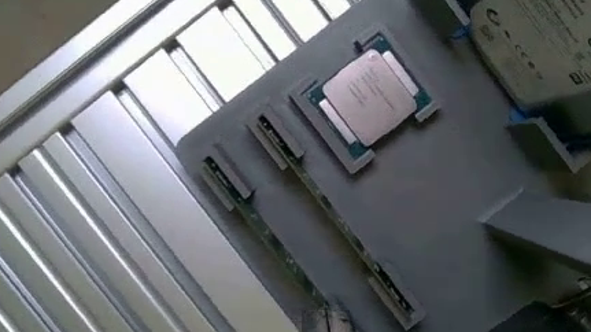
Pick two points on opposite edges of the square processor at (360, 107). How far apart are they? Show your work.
Physical span ≈ 5.2 cm
Edge pixels: (333, 129), (408, 71)
Span in pixels = √((408 − 333)² + (129 − 71)²) = 95 px
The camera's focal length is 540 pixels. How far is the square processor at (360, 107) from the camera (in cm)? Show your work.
Distance from the camera = focal length × physical span ÷ span in pixels = 540 × 5.2 ÷ 95 = 29.6 cm
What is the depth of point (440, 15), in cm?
28.9
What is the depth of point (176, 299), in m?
0.33
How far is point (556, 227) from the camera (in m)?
0.24
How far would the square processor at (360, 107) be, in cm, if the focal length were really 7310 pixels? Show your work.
Distance from the camera = focal length × physical span ÷ span in pixels = 7310 × 5.2 ÷ 95 = 400.1 cm
